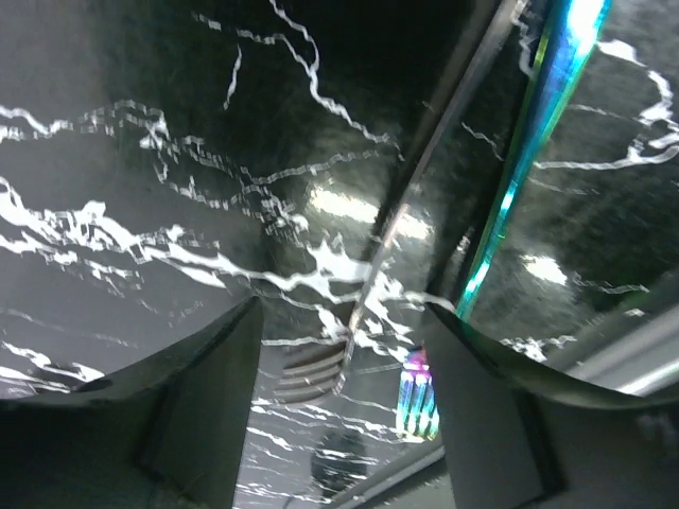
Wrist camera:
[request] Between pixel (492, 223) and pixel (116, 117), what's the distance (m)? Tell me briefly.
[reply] Just about 0.106 metres.
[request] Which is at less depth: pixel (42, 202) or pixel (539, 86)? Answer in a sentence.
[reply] Pixel (539, 86) sits closer.
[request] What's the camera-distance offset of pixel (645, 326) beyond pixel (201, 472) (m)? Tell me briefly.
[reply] by 0.059 metres
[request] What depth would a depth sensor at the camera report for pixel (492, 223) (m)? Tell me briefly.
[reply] Roughly 0.119 metres.
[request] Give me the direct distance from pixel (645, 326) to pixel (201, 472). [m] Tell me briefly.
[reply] approx 0.154 metres
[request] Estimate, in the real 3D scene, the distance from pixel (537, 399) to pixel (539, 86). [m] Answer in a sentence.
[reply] The distance is about 0.066 metres.
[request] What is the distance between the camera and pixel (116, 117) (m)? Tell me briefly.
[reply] 0.108 metres from the camera.
